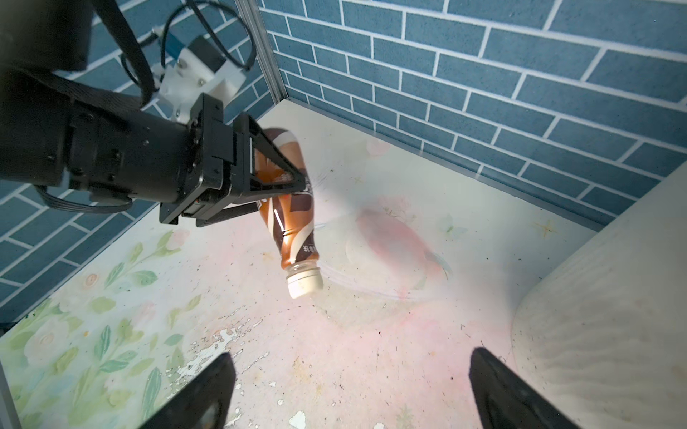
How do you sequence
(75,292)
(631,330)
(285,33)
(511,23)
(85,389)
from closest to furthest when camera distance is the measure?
1. (631,330)
2. (511,23)
3. (85,389)
4. (75,292)
5. (285,33)

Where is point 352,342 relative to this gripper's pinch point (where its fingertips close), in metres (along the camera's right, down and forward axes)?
(0.008, 0.110, 0.251)

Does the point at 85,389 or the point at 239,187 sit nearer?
the point at 239,187

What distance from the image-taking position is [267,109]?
69.4 cm

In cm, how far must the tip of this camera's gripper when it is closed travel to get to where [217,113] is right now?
16.6

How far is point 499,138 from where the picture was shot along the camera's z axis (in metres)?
0.414

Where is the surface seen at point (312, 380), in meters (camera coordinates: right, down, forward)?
(-0.046, 0.201, 0.329)

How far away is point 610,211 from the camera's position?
37.8cm

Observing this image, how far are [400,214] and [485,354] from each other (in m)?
0.365

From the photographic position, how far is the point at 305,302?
382 mm

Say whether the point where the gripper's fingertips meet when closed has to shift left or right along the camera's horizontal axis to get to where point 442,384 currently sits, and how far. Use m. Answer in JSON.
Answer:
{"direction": "right", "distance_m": 0.123}

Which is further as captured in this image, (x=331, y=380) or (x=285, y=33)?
(x=285, y=33)

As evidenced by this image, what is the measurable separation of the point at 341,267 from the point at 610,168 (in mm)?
416

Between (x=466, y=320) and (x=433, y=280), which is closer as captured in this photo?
(x=466, y=320)

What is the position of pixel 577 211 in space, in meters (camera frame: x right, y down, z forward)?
(0.396, -0.019, 0.413)

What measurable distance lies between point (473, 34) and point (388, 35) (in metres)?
0.136

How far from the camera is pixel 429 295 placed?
36.8cm

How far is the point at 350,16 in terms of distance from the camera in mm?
417

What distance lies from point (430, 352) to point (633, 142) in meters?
0.366

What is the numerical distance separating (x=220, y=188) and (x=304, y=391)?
279mm

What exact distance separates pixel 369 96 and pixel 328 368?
1.578 ft

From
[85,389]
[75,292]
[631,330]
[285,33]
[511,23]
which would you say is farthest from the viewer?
[285,33]

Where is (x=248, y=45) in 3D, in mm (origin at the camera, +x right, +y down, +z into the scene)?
(-235, -393, 573)

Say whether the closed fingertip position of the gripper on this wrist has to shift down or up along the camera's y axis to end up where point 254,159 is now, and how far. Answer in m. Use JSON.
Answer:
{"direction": "up", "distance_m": 0.098}

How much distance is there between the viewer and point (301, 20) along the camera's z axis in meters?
0.487

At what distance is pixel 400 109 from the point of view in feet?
1.615

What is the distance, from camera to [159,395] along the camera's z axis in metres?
0.338
